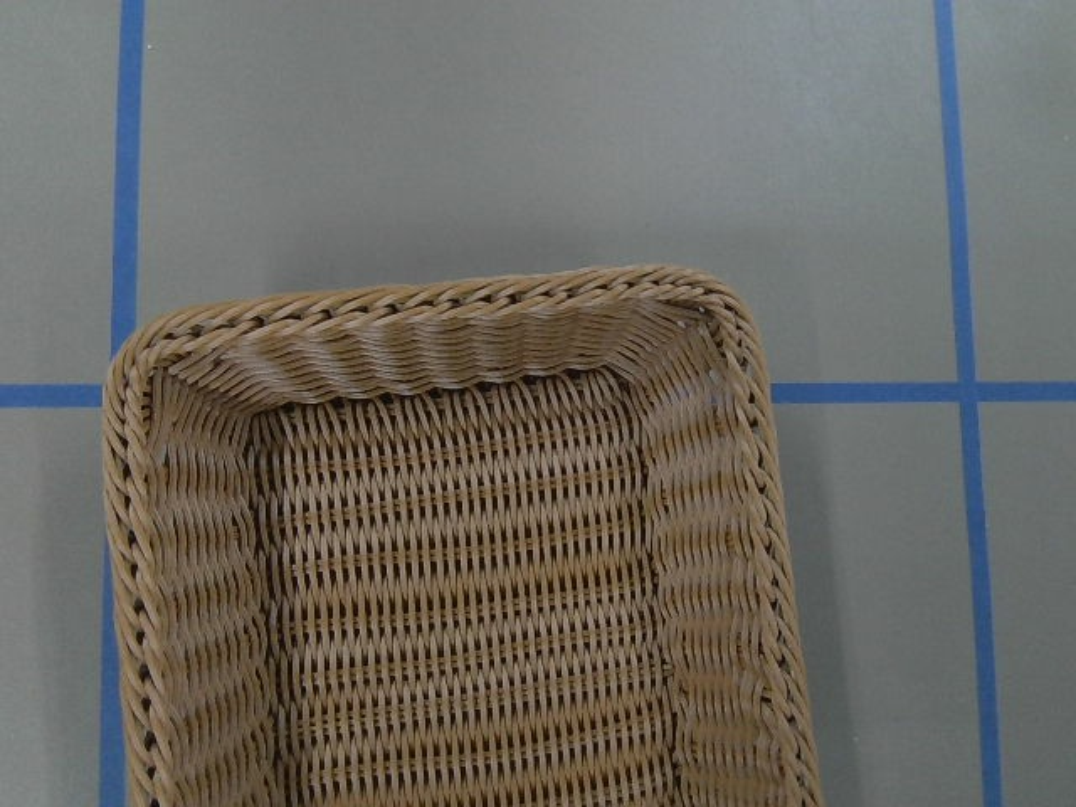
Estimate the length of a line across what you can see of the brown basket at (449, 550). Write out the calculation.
Real size ≈ 24.7 cm
Edge pixels: (115, 580), (784, 530)
Apparent size = √((784 - 115)² + (580 - 530)²) = 671 px
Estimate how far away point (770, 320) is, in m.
0.384
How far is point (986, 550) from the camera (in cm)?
38.8
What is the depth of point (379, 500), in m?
0.341
